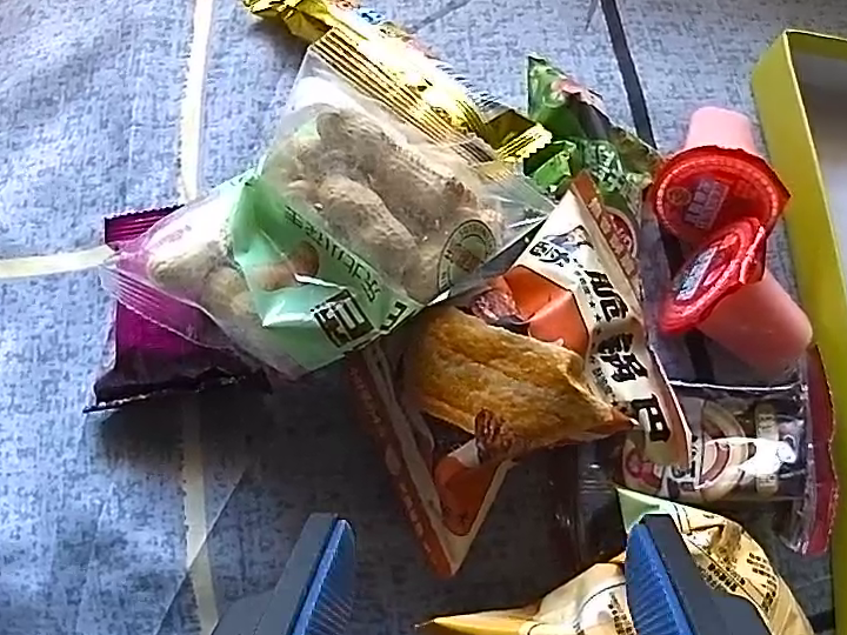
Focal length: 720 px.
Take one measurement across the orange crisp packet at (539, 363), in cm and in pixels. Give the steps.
Physical span ≈ 8.4 cm
Edge pixels: (377, 439), (642, 315)
Span in pixels = √((642 - 377)² + (439 - 315)²) = 293 px
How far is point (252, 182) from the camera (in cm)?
17.6
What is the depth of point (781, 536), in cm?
20.6
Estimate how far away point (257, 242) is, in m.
0.17
